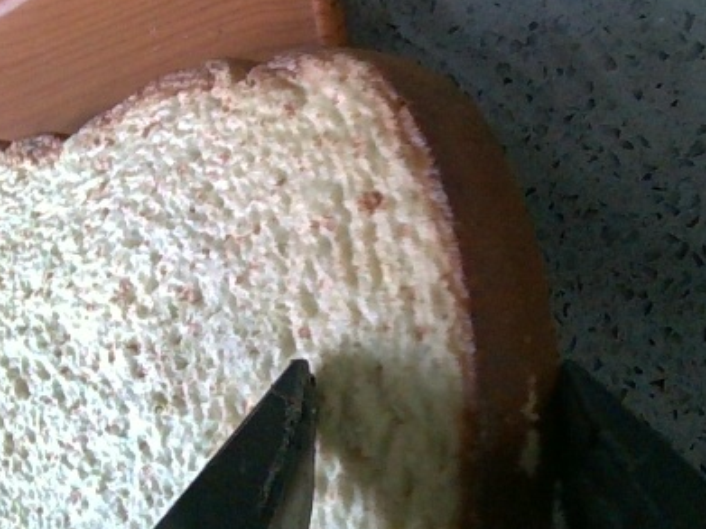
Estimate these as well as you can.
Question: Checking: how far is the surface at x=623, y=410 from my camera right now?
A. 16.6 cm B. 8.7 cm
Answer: B

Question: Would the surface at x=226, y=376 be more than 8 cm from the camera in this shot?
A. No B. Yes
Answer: B

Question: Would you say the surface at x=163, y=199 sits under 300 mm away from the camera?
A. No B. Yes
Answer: B

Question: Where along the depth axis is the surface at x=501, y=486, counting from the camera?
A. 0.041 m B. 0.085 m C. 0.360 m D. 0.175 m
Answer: B

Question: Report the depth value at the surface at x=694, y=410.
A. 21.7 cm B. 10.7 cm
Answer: B

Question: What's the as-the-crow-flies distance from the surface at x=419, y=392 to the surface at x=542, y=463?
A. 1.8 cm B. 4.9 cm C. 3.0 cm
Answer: A

